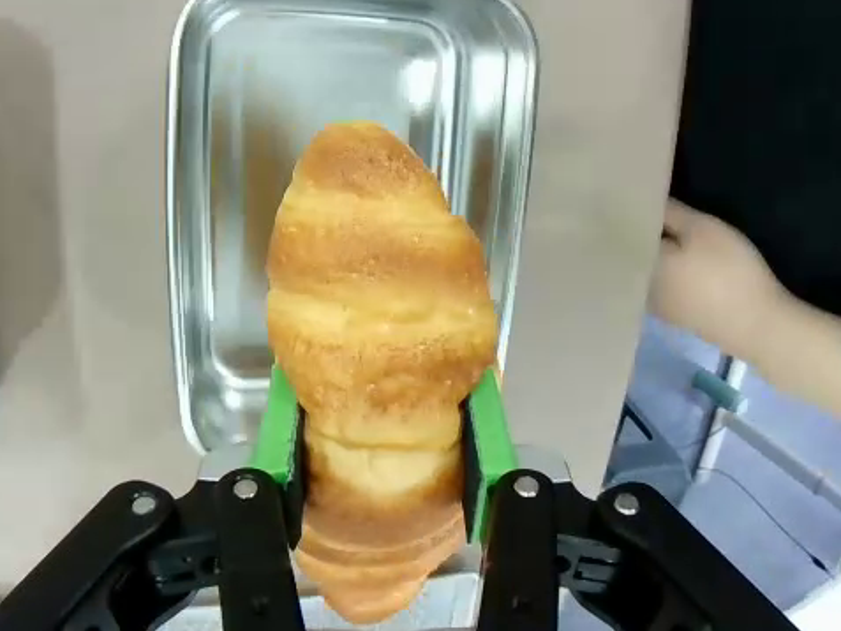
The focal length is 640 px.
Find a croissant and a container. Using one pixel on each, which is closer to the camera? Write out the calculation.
Croissant: pixel (383, 325), depth ≈ 12.1 cm
Container: pixel (288, 48), depth ≈ 24.9 cm
Compare the depths: 12.1 < 24.9
Closer to the camera: croissant
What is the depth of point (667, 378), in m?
1.591
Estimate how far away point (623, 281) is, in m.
0.327
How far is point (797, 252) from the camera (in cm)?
32.7
